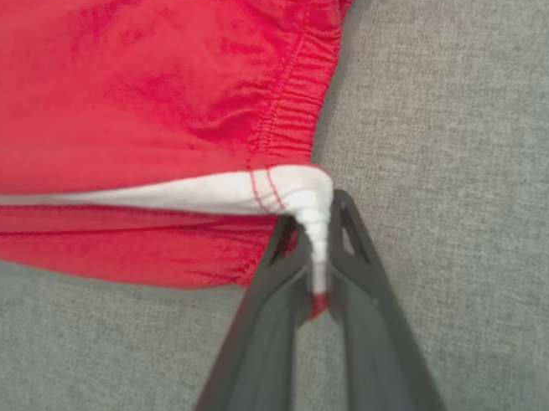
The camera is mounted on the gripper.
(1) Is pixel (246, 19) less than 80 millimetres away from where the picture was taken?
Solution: no
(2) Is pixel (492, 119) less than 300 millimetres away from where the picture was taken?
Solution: yes
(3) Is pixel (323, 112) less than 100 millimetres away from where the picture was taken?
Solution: no
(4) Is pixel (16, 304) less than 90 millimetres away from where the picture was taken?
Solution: no
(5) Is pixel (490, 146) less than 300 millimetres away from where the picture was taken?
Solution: yes
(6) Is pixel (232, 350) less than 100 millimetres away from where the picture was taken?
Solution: yes
